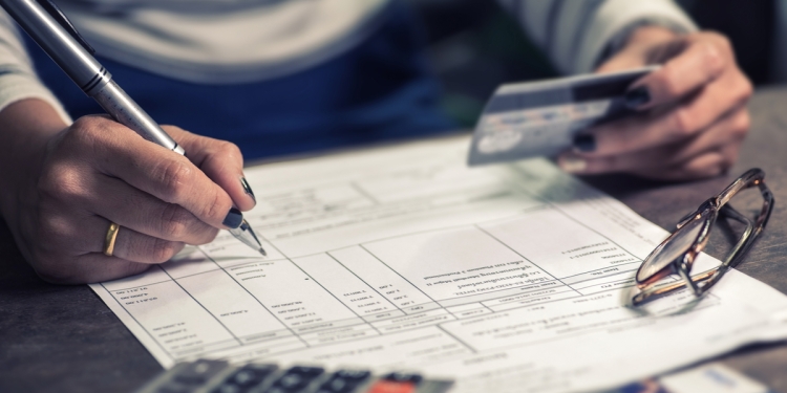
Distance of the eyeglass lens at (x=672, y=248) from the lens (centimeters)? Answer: 41.7 centimeters.
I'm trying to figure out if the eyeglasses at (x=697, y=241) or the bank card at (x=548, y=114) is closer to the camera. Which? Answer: The eyeglasses.
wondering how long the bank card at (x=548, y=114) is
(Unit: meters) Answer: 0.092 meters.
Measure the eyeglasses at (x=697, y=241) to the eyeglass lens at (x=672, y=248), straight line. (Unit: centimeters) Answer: 1.3 centimeters.
